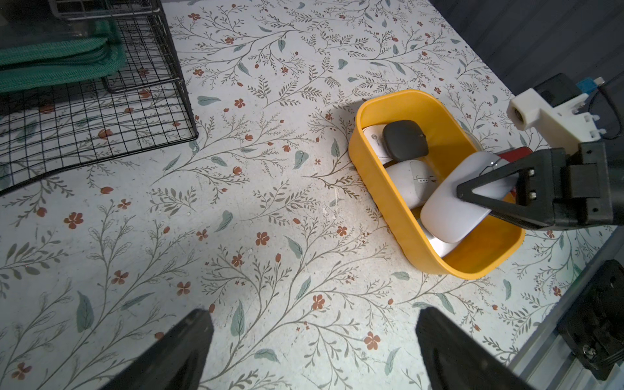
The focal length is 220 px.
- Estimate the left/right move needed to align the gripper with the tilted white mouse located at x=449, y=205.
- right: 16.1 cm
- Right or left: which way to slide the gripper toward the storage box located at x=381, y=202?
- right
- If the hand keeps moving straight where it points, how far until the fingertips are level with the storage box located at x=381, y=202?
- roughly 19.7 cm
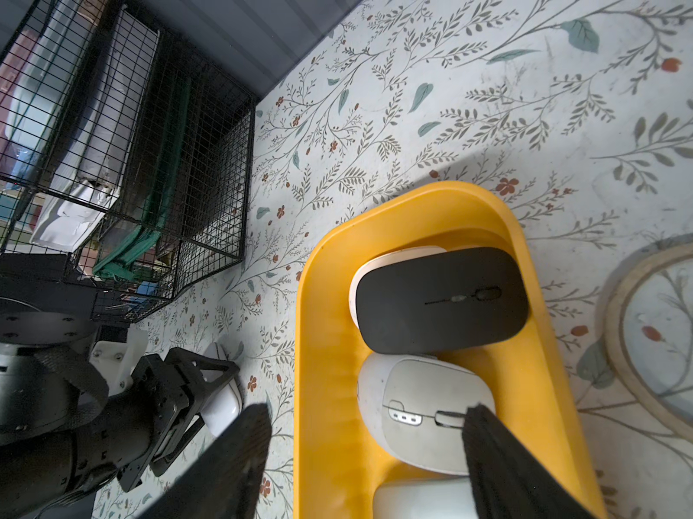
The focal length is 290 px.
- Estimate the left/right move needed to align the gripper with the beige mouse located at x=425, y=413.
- right: 3.3 cm
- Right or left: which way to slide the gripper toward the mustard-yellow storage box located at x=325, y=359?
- left
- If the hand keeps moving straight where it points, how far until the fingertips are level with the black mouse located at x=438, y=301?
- roughly 8.8 cm
